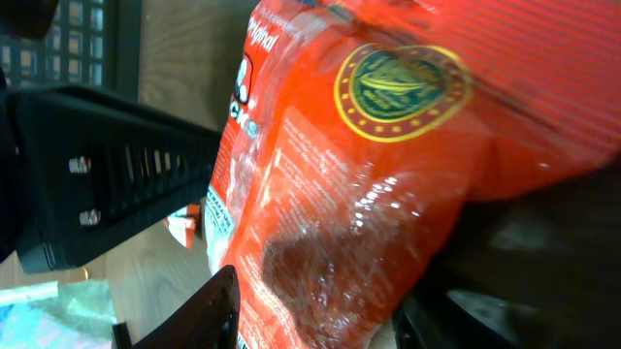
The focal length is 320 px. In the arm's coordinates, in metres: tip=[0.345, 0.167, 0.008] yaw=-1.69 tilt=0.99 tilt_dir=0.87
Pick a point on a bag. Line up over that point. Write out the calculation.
Bag: at (421, 106)
Where the gripper would land: (306, 288)
Gap right in the picture ≈ 0.037 m
Gap up in the picture ≈ 0.049 m
Picture right, in the arm's axes = (cos(yaw), sin(yaw)) = (cos(-1.69), sin(-1.69)) = (-0.119, -0.993)
Picture up, in the arm's axes = (-sin(yaw), cos(yaw)) = (0.993, -0.119)
Move = gap right × picture right + gap up × picture up = 0.037 × (-0.119, -0.993) + 0.049 × (0.993, -0.119) = (0.044, -0.043) m
Goal = tip + move = (0.345, 0.167) + (0.044, -0.043) = (0.389, 0.124) m
Length of the move = √(0.044² + (-0.043)²) = 0.062 m
Lined up to begin with (within 0.02 m)? 0.062 ≥ 0.02, so no
